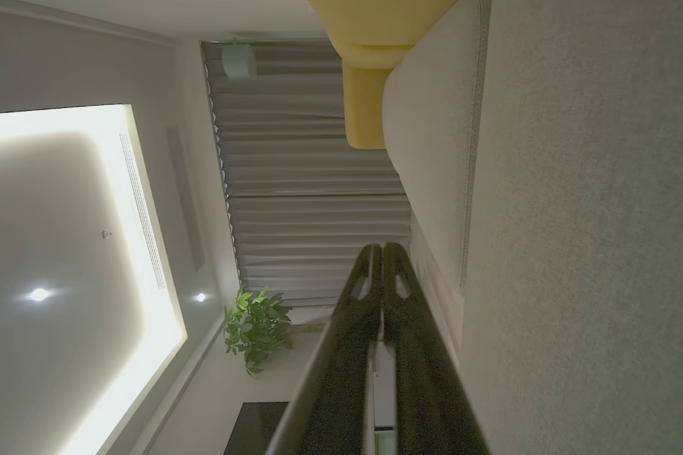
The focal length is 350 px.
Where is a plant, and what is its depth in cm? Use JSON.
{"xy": [256, 325], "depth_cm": 341.1}
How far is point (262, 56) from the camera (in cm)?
341.1
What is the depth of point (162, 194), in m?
3.20
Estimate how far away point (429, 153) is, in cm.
73.0
